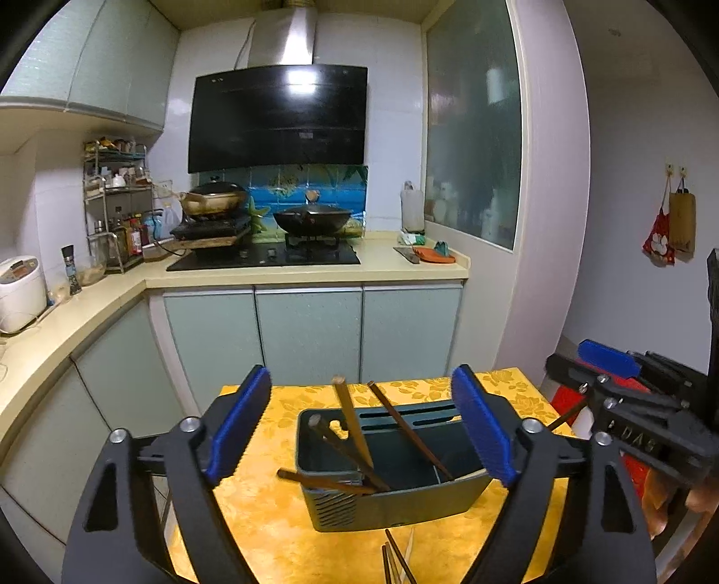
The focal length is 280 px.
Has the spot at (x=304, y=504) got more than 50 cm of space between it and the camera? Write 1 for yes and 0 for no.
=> 0
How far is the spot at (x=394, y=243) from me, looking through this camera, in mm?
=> 1346 mm
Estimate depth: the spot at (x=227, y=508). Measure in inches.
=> 10.3 in
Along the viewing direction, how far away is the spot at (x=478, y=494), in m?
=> 0.249 m
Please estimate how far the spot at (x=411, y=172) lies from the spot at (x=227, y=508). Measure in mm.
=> 1509 mm
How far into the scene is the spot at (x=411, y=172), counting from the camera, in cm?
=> 134.4 cm
